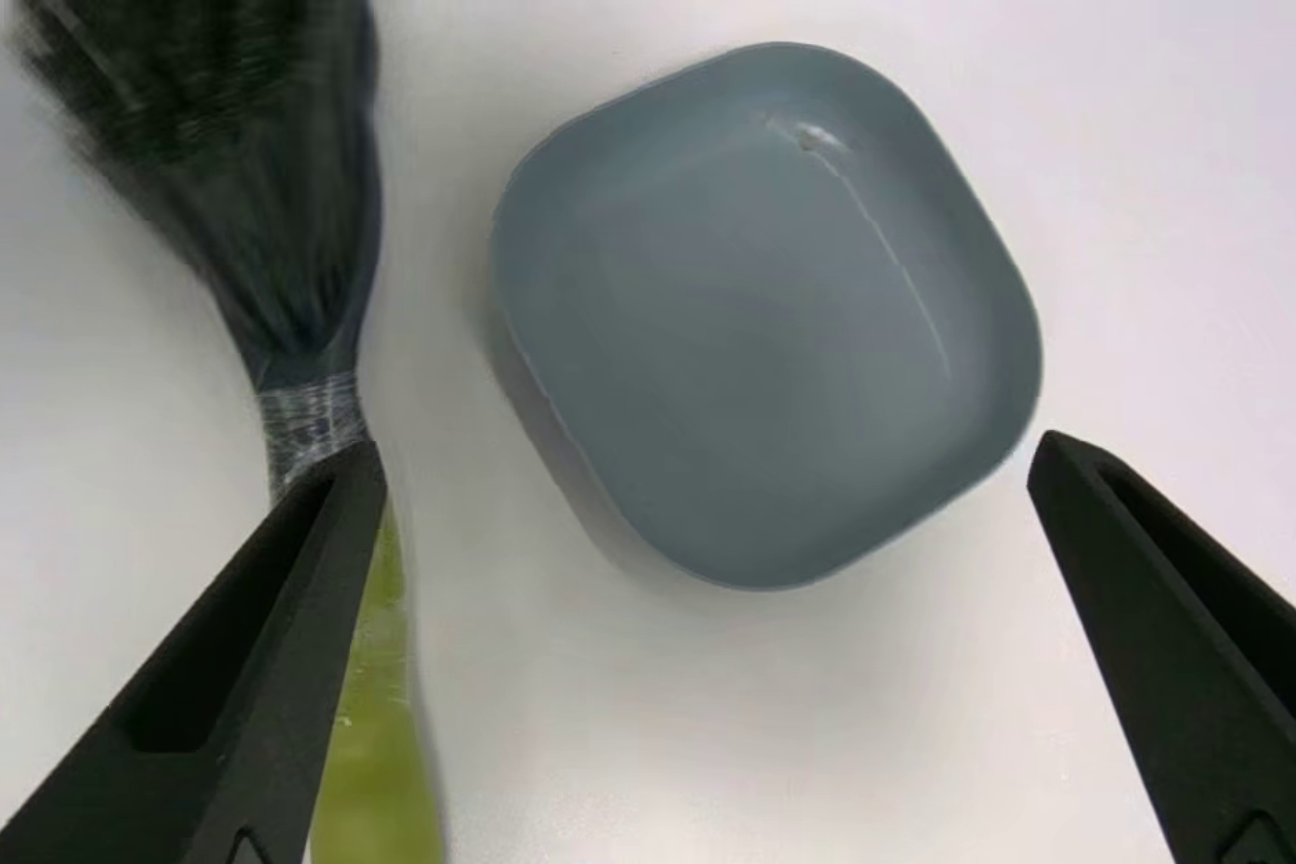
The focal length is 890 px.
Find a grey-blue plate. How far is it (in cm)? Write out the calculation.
Location: (764, 301)
Edge pixels: (639, 90), (898, 532)
Size in the image = √((898 - 639)² + (532 - 90)²) = 512 px
Physical size ≈ 14.0 cm
Distance from the camera = focal length × physical size / size in the image = 890 × 14.0 / 512 = 24.3 cm
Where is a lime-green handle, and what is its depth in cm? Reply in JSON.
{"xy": [378, 828], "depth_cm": 19.2}
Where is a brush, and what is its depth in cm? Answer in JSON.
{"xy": [225, 177], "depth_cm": 19.8}
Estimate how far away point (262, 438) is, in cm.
22.4
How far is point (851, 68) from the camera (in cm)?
25.2
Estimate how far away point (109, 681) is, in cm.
20.8
